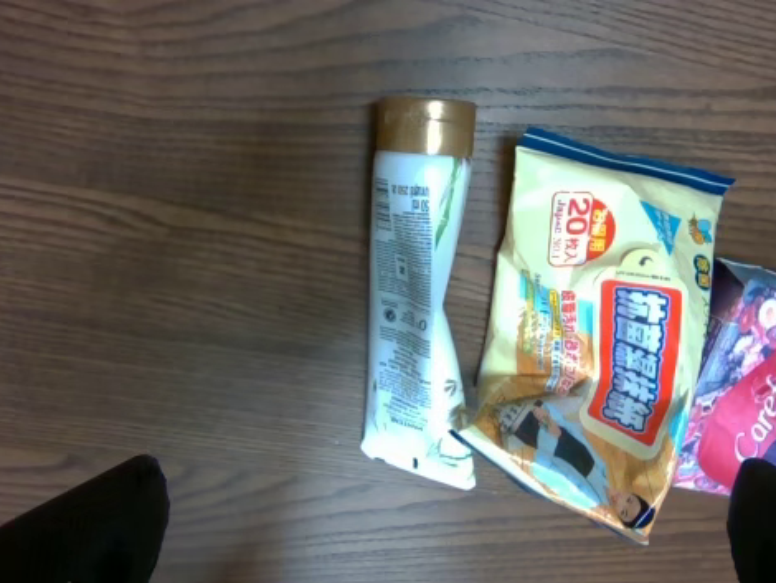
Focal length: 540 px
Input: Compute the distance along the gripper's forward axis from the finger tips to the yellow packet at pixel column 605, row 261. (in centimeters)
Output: 18.6cm.
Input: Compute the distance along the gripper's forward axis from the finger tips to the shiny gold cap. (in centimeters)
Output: 18.4cm.
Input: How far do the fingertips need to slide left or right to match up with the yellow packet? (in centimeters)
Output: 8.6cm right.
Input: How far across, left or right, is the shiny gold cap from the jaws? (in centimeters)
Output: 0.6cm left.
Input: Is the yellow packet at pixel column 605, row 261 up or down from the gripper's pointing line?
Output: Down.
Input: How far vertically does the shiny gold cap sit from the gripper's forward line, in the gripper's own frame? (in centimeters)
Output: 3.6cm up.
